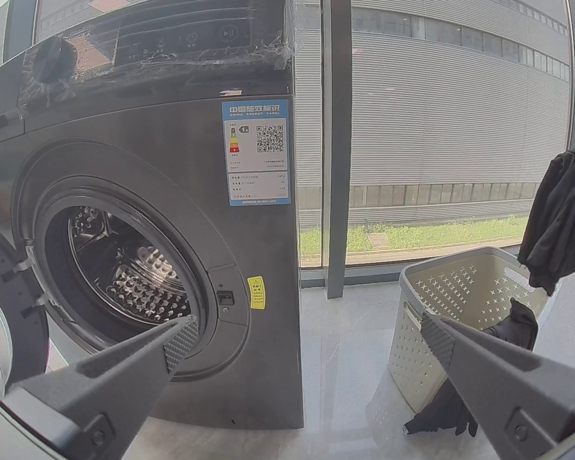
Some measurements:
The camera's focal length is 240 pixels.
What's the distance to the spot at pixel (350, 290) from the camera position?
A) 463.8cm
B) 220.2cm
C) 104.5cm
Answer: C)
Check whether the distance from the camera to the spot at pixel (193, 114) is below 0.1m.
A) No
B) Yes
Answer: A)
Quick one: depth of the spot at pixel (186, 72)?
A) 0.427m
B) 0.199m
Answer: B)
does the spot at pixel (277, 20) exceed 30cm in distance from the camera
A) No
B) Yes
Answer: A)
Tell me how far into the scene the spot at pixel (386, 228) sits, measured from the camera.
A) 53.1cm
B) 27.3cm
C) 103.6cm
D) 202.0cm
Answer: C)
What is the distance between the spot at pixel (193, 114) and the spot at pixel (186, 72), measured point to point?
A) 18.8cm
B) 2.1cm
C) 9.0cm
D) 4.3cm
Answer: D)
